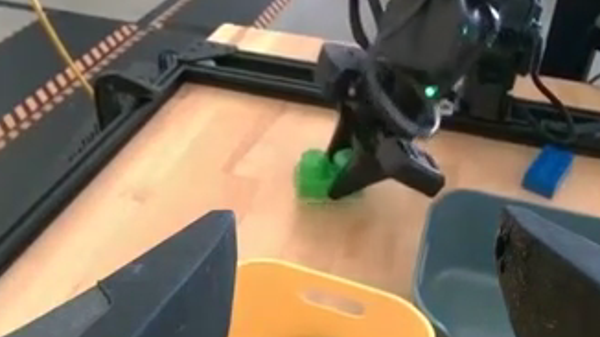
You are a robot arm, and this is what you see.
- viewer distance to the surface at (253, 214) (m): 0.56
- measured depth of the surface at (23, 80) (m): 2.41
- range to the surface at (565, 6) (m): 0.86
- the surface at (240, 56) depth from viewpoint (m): 0.78
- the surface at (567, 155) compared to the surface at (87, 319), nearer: surface at (87, 319)
